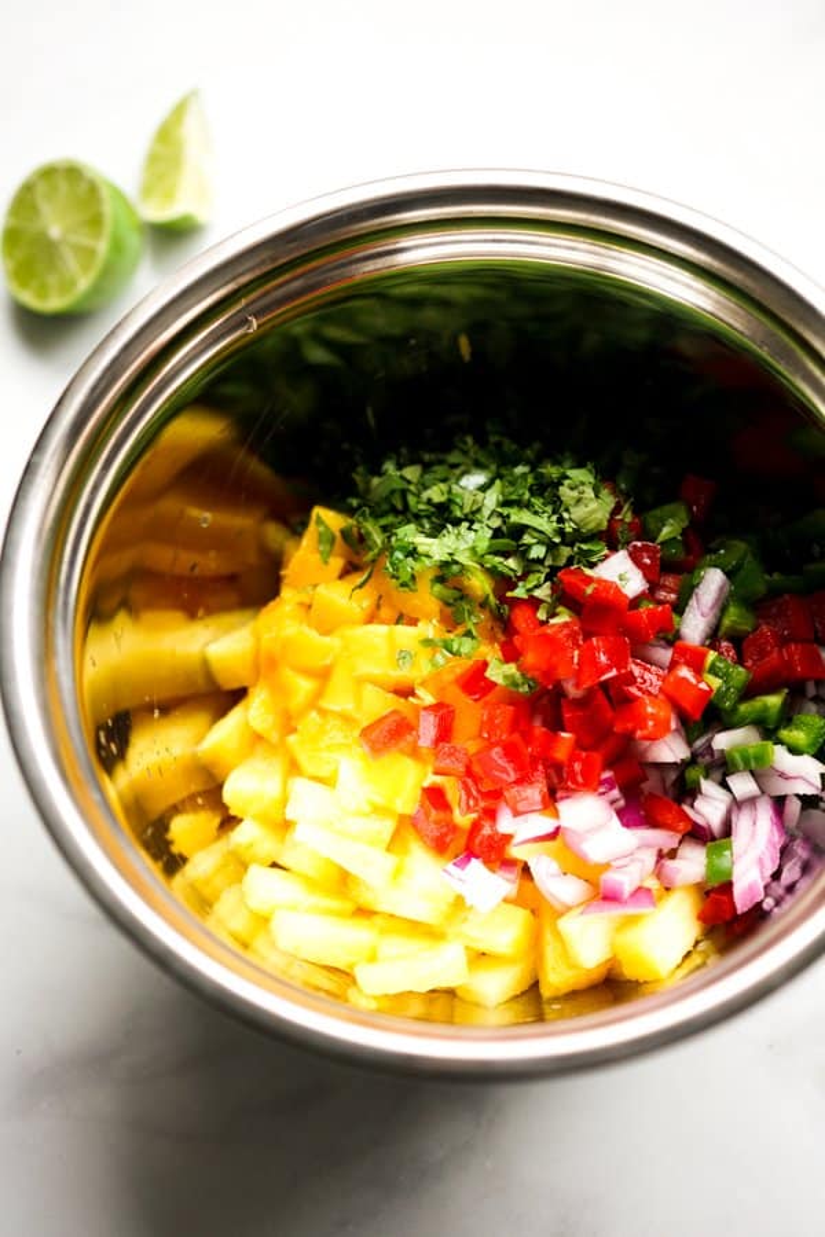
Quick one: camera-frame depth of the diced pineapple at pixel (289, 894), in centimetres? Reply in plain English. The diced pineapple at pixel (289, 894) is at a depth of 44.9cm.
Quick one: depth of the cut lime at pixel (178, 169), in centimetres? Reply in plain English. The cut lime at pixel (178, 169) is at a depth of 52.3cm.
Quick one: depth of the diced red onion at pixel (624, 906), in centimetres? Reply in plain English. The diced red onion at pixel (624, 906) is at a depth of 43.5cm.
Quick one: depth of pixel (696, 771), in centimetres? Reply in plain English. Pixel (696, 771) is at a depth of 45.8cm.
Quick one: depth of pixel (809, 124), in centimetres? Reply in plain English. Pixel (809, 124) is at a depth of 52.3cm.
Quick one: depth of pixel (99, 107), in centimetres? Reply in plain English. Pixel (99, 107) is at a depth of 54.8cm.
